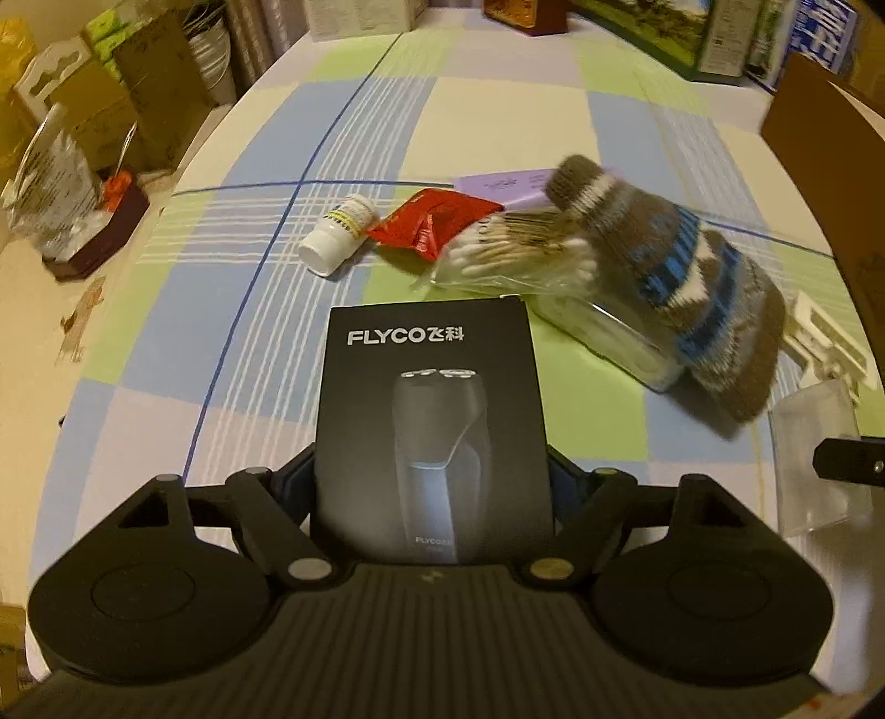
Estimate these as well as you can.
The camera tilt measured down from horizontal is 63°.
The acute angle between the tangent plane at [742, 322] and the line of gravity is 74°.
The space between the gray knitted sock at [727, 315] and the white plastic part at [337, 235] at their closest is 10.1cm.
